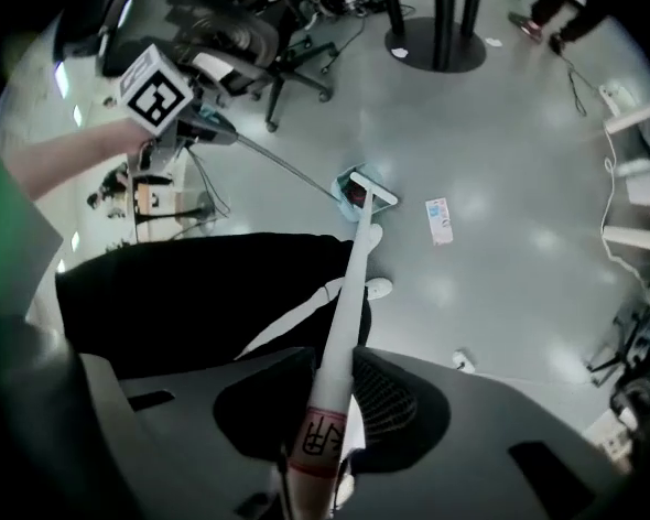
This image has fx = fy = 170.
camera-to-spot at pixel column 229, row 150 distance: 118 centimeters
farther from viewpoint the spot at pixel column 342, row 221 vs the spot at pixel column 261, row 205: The spot at pixel column 261, row 205
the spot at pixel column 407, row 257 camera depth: 77 centimeters
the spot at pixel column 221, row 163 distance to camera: 125 centimeters
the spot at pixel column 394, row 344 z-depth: 88 centimeters
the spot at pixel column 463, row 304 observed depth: 67 centimeters
